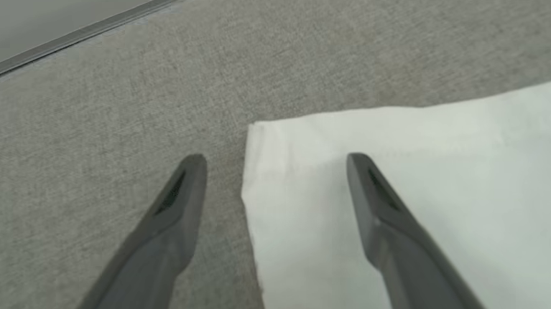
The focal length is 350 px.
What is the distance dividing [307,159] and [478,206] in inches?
2.00

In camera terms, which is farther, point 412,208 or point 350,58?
point 350,58

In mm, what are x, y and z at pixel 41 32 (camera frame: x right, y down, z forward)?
(-284, -148, 417)

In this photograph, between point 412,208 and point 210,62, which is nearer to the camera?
point 412,208

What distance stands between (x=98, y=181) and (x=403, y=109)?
0.335ft

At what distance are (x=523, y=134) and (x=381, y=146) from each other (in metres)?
0.043

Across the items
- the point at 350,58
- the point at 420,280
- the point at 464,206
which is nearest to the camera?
the point at 420,280

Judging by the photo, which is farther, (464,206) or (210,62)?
(210,62)

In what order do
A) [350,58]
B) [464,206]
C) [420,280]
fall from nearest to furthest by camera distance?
[420,280] < [464,206] < [350,58]

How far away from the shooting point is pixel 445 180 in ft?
0.331

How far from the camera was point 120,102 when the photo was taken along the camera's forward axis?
0.125m

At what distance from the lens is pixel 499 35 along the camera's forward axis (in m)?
0.119

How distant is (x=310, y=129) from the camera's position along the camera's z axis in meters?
0.112

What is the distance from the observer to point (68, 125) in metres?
0.124

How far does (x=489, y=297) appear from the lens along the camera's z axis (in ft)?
0.292

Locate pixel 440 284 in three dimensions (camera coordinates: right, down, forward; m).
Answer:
(0.031, 0.024, 0.064)

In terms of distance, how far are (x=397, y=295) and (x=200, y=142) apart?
74mm

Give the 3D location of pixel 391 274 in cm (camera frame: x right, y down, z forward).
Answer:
(2.4, 2.5, 7.3)

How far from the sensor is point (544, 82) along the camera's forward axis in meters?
0.111

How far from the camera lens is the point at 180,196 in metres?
0.088

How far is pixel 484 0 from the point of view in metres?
0.125

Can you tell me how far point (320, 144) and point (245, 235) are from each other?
3.6 centimetres

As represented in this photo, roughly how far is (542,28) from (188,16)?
0.133m
